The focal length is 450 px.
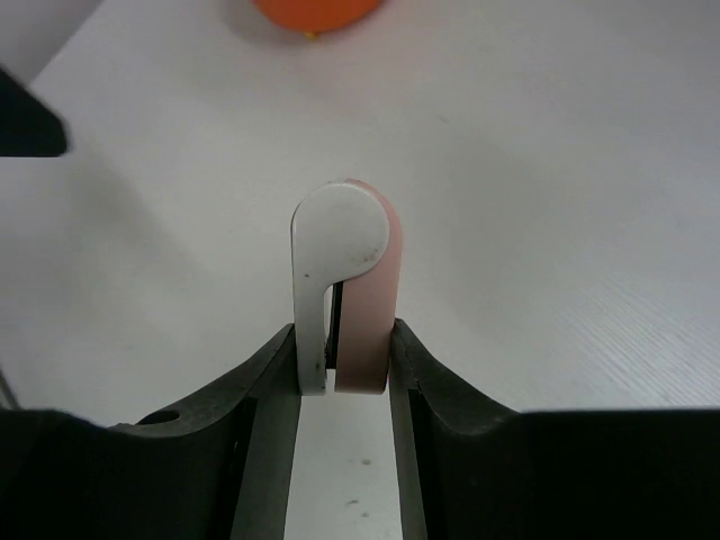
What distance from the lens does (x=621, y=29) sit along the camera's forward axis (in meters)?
0.308

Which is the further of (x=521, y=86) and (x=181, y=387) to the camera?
(x=181, y=387)

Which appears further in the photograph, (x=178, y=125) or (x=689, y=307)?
(x=178, y=125)

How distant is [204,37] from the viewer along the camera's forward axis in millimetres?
419

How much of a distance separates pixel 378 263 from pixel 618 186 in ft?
0.780

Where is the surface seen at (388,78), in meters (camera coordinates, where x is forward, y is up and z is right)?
(0.352, 0.155, 0.021)

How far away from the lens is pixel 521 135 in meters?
0.312

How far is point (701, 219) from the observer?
0.883ft

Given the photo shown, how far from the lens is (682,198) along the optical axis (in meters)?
0.275

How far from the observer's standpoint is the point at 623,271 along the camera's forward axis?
27.6 cm

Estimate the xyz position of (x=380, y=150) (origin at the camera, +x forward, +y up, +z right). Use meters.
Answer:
(0.341, 0.094, 0.014)

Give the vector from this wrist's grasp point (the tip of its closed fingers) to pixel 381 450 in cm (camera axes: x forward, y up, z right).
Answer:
(14.5, -9.8, 1.8)

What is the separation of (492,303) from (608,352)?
0.074 metres

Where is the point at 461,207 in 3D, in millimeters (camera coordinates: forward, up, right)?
(313, 46, 70)

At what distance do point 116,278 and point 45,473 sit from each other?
0.401 meters

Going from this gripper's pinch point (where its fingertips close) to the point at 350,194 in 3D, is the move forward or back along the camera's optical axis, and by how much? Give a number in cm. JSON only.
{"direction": "back", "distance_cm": 3.3}

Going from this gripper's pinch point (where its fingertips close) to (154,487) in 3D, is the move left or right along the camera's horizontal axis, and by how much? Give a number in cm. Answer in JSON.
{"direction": "left", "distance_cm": 2.0}

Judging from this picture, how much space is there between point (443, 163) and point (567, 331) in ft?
0.469

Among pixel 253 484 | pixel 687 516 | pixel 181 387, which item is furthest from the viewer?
pixel 181 387

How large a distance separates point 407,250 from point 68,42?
1.483 ft

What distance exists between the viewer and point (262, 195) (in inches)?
14.27

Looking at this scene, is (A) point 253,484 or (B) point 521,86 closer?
(A) point 253,484

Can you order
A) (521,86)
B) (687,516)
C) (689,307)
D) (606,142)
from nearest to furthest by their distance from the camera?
1. (687,516)
2. (689,307)
3. (606,142)
4. (521,86)

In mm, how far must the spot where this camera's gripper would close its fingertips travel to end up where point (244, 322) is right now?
212

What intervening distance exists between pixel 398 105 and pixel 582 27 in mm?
141

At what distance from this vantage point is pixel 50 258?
0.415 meters

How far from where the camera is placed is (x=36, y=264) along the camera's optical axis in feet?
1.374
